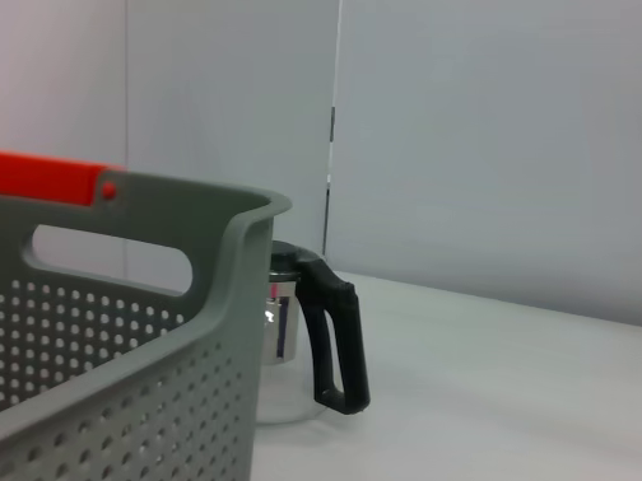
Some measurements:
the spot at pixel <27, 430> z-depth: 21 cm.
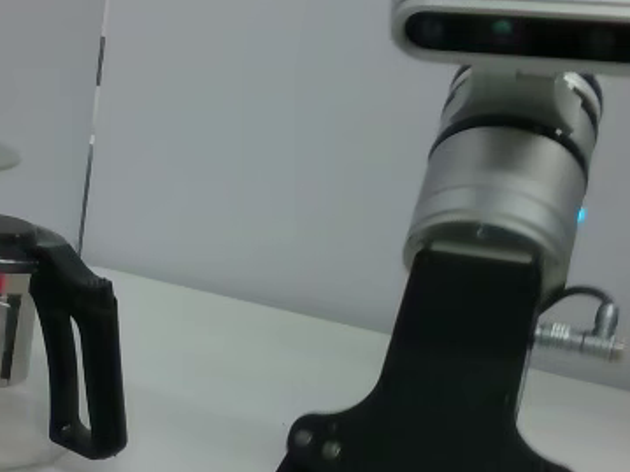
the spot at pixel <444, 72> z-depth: 88 cm.
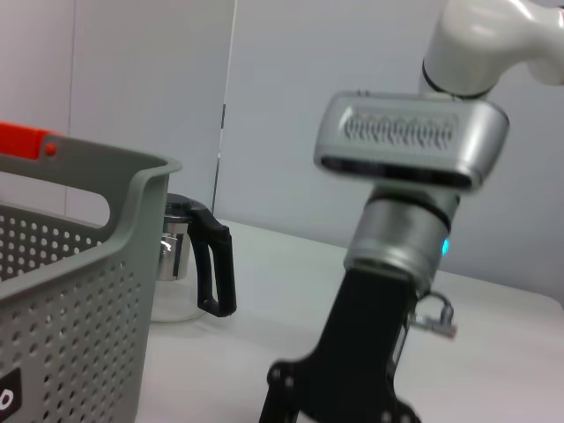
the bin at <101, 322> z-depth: 30 cm.
